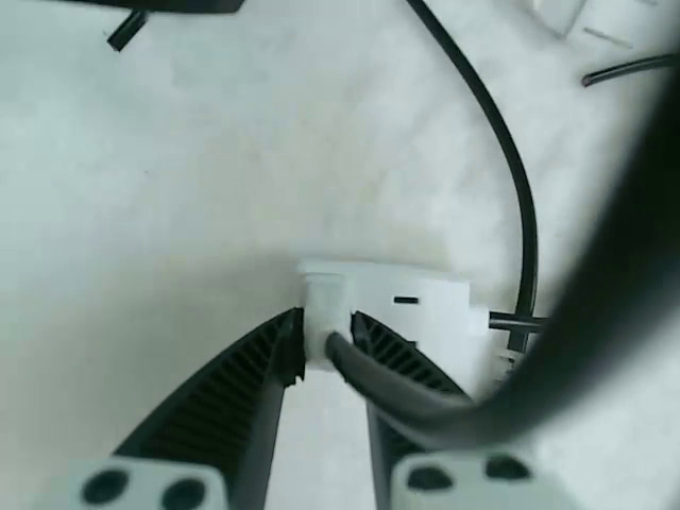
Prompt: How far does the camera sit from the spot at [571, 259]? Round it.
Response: 15 cm.

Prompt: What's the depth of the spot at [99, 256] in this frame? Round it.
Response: 14 cm.

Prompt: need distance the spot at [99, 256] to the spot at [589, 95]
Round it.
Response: 16 cm.

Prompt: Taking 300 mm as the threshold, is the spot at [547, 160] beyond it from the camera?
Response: No.

